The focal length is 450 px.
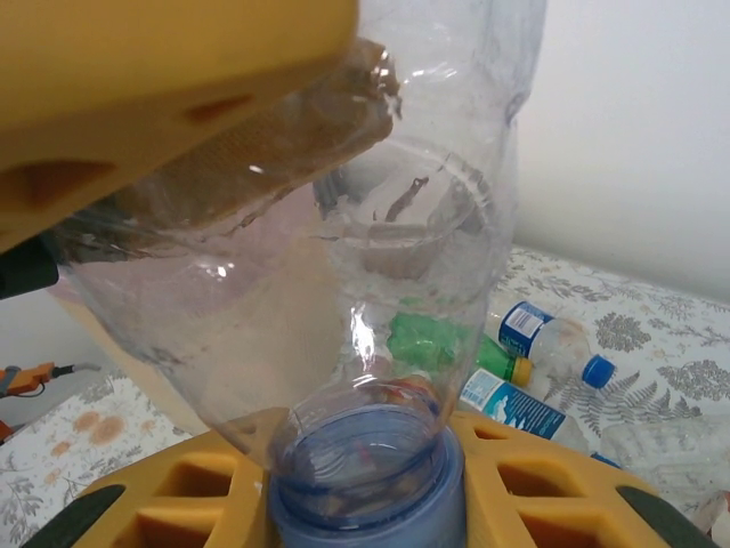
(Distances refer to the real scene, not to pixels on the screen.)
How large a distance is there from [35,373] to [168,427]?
0.849 ft

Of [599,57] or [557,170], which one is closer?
[599,57]

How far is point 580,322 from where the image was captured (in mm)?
545

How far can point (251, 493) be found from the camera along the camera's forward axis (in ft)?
0.216

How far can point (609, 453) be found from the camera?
0.395 meters

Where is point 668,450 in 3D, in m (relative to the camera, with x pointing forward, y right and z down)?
(0.403, 0.274, 0.161)

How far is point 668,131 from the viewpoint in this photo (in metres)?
0.511

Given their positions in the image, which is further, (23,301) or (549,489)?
(23,301)

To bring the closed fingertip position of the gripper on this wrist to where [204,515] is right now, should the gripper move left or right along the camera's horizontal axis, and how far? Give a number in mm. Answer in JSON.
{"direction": "left", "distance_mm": 22}

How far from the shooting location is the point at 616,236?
2.038ft

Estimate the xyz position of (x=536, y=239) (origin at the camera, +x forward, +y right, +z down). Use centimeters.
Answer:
(71.1, 27.0, -5.4)

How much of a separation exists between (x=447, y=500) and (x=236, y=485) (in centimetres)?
3.2

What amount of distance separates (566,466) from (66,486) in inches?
23.41

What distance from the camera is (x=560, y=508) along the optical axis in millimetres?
59

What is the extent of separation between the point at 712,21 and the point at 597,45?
10.5 cm

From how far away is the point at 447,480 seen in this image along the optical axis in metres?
0.068

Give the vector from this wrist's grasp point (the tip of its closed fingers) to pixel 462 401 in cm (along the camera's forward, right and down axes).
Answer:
(32.9, 9.0, 8.7)

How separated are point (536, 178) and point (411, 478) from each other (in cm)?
65.8

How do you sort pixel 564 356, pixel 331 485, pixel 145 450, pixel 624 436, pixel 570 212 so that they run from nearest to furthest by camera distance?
1. pixel 331 485
2. pixel 624 436
3. pixel 564 356
4. pixel 145 450
5. pixel 570 212

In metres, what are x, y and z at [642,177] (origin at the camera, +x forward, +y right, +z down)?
(0.556, 0.345, -0.119)

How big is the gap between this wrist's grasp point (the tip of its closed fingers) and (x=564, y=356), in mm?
423

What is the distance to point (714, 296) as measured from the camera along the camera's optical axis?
0.574 metres

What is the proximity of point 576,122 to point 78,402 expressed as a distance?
74.9cm

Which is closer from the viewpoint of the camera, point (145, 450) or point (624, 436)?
point (624, 436)

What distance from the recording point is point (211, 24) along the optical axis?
0.106 ft

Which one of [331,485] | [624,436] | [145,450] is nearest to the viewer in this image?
[331,485]

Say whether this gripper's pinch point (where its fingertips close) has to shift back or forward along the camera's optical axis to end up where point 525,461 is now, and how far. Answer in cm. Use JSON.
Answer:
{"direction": "back", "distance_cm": 2.2}
